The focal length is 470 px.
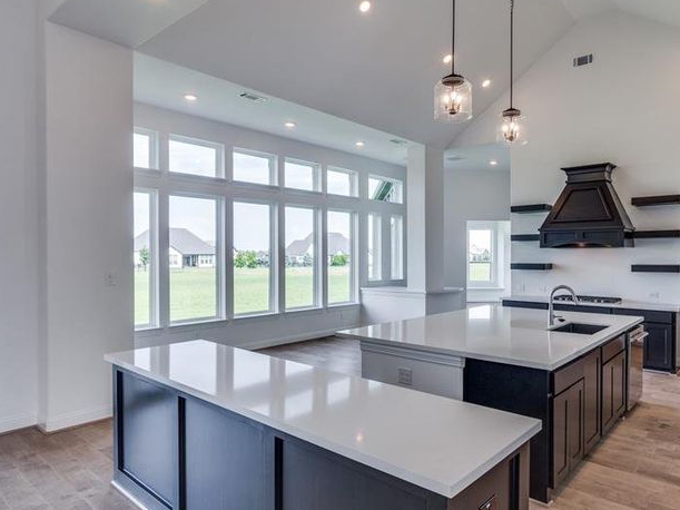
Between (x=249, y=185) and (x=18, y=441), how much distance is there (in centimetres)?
436

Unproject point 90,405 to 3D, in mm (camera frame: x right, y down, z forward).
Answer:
(-2098, 1285, 4255)

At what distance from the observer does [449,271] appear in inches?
398

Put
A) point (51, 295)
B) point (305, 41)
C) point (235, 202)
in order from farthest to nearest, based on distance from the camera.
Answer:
point (235, 202) > point (305, 41) > point (51, 295)

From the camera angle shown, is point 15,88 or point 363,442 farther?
point 15,88

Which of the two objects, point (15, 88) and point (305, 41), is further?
point (305, 41)

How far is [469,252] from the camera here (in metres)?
10.1

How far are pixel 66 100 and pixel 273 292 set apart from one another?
425 centimetres

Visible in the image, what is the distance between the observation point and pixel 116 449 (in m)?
2.96

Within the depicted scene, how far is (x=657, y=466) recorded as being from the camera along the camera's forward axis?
298cm

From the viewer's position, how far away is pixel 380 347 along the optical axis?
3.28m

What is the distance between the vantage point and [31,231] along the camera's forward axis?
418 cm

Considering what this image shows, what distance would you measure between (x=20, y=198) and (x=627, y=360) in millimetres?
5242

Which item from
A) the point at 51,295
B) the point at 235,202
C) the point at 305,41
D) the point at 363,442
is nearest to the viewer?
the point at 363,442

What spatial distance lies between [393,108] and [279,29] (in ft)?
7.38

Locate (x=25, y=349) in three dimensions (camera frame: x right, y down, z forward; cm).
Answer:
(-257, 77, 418)

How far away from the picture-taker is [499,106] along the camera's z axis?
289 inches

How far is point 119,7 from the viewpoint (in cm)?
372

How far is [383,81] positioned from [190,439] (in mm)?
5003

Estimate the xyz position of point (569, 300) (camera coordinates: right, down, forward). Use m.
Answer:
(3.07, 0.60, 5.93)

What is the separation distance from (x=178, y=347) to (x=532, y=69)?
6464mm

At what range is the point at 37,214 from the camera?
13.7 ft

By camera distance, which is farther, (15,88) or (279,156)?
(279,156)
